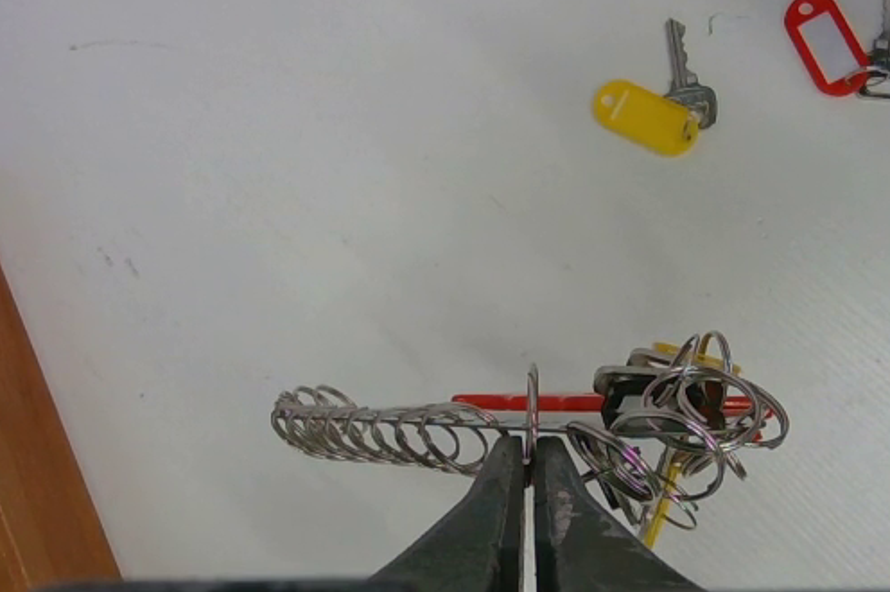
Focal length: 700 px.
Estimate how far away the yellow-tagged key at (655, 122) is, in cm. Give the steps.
Actual size ≈ 4.9 cm
Endpoints: (596, 95), (695, 141)
Apparent size = √((695 - 596)² + (141 - 95)²) = 109 px
Depth = focal length · actual size / apparent size = 700 · 4.9 / 109 = 31.5 cm
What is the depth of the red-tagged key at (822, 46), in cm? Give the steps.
Actual size ≈ 2.2 cm
Endpoints: (803, 57), (850, 32)
Apparent size = √((850 - 803)² + (57 - 32)²) = 53 px
Depth = focal length · actual size / apparent size = 700 · 2.2 / 53 = 29.1 cm
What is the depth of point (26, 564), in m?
0.289
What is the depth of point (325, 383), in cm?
32.3
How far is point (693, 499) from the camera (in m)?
0.285
